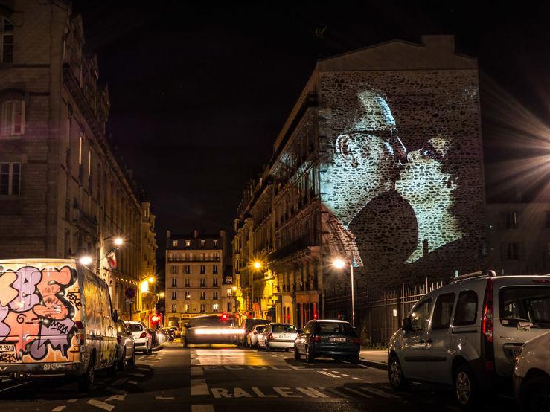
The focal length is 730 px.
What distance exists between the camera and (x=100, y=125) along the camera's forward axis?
48.9 m

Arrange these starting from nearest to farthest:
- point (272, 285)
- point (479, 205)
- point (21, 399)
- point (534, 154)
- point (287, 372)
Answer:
point (21, 399), point (287, 372), point (479, 205), point (534, 154), point (272, 285)

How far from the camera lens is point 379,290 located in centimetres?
4299

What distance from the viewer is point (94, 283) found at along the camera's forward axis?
50.5 ft

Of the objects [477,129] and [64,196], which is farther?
[477,129]

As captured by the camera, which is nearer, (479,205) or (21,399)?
(21,399)

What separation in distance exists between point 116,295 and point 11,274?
4462cm

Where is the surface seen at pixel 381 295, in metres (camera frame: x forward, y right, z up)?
(33.30, 4.85, -4.09)

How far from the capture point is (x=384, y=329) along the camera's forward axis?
31877 mm

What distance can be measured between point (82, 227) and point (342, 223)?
49.4 ft

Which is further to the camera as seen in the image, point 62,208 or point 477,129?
point 477,129

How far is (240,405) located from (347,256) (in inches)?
1273

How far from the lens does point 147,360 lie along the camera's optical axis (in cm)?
2811

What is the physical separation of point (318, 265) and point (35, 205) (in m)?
19.1

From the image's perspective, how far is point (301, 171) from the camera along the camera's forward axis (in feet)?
164

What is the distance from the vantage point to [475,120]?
4361 centimetres

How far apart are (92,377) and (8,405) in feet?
7.90

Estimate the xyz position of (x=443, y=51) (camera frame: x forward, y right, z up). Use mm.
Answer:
(44412, 10220, 9383)

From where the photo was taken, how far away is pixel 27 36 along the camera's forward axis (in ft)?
112

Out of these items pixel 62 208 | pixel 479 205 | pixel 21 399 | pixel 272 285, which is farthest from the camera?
pixel 272 285

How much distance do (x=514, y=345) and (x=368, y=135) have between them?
3390 cm

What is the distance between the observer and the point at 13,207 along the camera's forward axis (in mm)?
33083

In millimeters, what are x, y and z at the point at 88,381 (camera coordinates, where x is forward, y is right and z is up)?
(13933, -3552, -3361)
